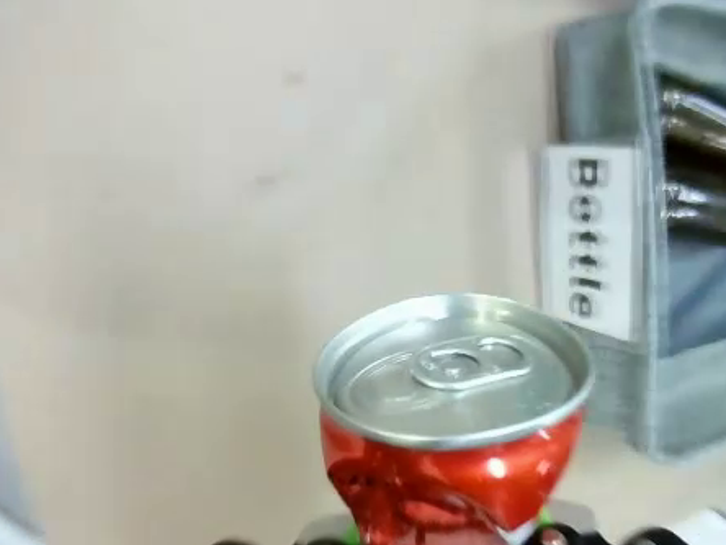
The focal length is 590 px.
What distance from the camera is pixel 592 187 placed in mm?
320

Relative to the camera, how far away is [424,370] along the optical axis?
121mm

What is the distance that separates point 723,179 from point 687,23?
110mm

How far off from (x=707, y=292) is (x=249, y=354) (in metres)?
0.343

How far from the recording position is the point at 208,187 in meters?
0.315

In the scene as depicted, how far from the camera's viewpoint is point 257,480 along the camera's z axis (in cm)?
34.8

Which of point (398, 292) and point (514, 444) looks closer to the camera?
point (514, 444)

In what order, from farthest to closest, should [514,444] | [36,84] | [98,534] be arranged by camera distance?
[98,534] → [36,84] → [514,444]

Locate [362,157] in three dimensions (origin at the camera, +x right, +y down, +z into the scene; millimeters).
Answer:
(0, -65, 333)

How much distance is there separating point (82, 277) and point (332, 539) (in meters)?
0.253

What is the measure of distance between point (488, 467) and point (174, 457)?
279mm

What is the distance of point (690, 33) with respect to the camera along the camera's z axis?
354 mm

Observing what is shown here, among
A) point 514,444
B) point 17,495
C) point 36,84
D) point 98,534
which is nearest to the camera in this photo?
point 514,444

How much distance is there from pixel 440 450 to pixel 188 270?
0.806 ft

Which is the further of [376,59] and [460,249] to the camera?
[460,249]

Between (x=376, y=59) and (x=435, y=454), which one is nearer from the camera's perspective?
(x=435, y=454)

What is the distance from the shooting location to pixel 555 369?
0.117 meters

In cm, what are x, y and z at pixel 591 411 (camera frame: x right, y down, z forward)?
(14.8, 8.8, 35.7)

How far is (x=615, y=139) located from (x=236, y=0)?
0.728 feet

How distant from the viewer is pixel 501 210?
36.0 cm

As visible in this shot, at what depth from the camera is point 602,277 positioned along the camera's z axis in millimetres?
325

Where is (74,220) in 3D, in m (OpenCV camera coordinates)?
(-0.158, -0.031, 0.299)

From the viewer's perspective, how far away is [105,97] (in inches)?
11.51
